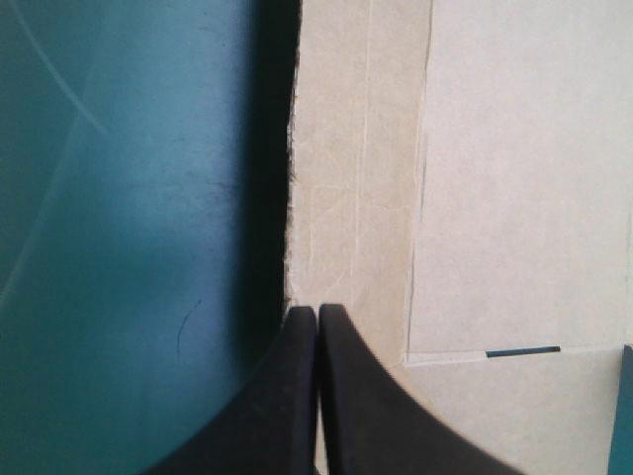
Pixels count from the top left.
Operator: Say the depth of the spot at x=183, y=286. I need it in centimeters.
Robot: About 21.7 cm
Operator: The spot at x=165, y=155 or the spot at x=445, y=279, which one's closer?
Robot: The spot at x=165, y=155
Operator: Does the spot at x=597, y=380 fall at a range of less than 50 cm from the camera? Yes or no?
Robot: Yes
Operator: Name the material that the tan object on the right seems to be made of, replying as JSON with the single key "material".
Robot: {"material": "cardboard"}
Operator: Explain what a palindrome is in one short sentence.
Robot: A palindrome is a word or phrase that reads the same forwards and backwards.
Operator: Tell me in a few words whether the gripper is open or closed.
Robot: Closed, or nearly so
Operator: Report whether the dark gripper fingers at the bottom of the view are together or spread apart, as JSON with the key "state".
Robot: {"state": "together"}
